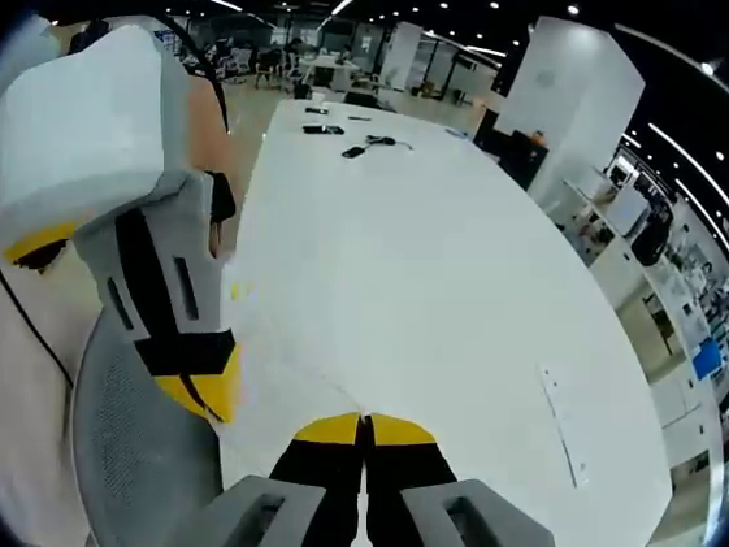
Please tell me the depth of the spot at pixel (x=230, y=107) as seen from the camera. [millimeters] About 3639 mm from the camera.
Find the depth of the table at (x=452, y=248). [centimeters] Looks like 65.2 cm.
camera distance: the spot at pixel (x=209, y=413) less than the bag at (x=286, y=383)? Yep
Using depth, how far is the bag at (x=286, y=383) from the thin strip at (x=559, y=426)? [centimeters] Around 51.4 cm, point to point.
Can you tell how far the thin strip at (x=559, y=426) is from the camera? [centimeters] Depth: 37.4 cm.
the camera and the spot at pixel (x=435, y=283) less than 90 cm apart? Yep
